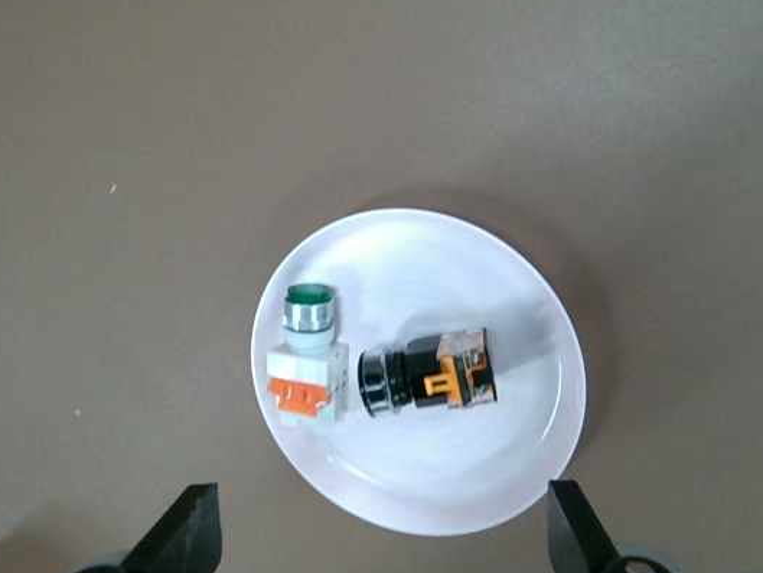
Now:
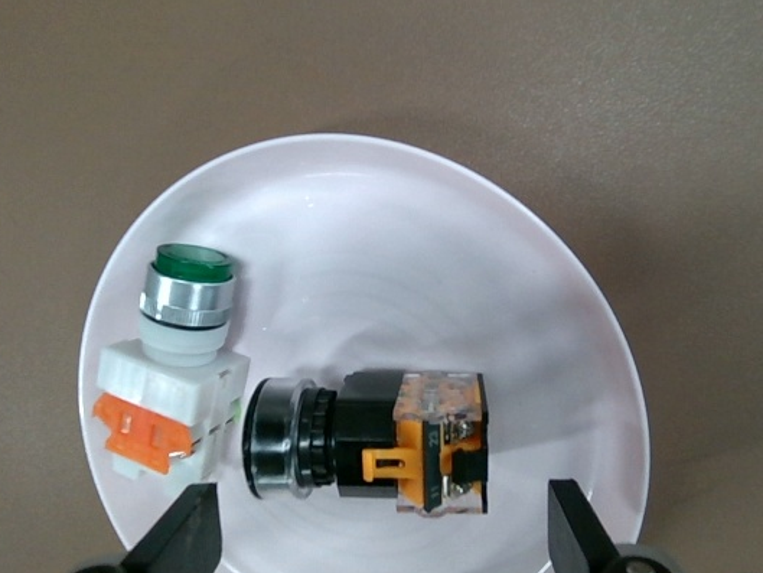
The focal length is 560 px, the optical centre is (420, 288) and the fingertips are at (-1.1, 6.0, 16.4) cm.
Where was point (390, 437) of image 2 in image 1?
[437, 368]
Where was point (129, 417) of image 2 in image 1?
[289, 389]
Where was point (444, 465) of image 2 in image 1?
[469, 379]
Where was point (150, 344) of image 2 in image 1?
[293, 344]
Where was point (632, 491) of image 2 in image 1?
[579, 385]
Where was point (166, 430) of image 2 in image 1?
[312, 392]
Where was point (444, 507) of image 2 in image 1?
[474, 401]
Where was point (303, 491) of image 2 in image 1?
[396, 409]
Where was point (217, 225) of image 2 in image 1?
[317, 268]
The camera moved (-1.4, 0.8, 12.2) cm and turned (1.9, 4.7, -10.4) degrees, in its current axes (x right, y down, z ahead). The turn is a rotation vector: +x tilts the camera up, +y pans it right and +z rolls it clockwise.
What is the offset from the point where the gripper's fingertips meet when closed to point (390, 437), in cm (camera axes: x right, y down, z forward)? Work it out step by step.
Match in image 1: (437, 368)
Lens distortion: small
With the camera's turn undone = (437, 368) rotated by (-1.9, -4.7, 10.4) degrees = (375, 385)
Parallax in y = 385 - 437 = -52 px
Pixels from centre = 385 - 288 = 97 px
Depth = (focal length * move down - pixels from centre * move ahead) / parallax = (560 * 0.8 - 97 * 12.2) / (-52) = (448 - 1183.4) / (-52) = -735.4 / (-52) = 14.1 cm
Right of the camera = (x - centre x) * depth / focal length = (390 - 420) * 14.1 / 560 = -0.8 cm
Down from the camera = (y - centre y) * depth / focal length = (437 - 288) * 14.1 / 560 = 3.8 cm
Offset = (right, down, depth) - fingertips = (-0.8, 3.8, 14.1) - (-1.1, 6.0, 16.4) = (0.3, -2.2, -2.3) cm
Between the fingers? no
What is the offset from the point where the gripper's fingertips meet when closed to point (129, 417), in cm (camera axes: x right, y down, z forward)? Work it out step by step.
Match in image 1: (289, 389)
Lens distortion: small
With the camera's turn undone = (289, 389) rotated by (-1.9, -4.7, 10.4) degrees = (220, 381)
Parallax in x = 220 - 129 = 91 px
Pixels from centre = 220 - 420 = -200 px
Depth = (focal length * move right - pixels from centre * move ahead) / parallax = (560 * (-1.4) - (-200) * 12.2) / 91 = (-784 - (-2440)) / 91 = 1656 / 91 = 18.2 cm
Right of the camera ~ -9.6 cm
Down from the camera ~ 4.3 cm
Offset = (right, down, depth) - fingertips = (-9.6, 4.3, 18.2) - (-1.1, 6.0, 16.4) = (-8.5, -1.7, 1.8) cm
Between the fingers? no
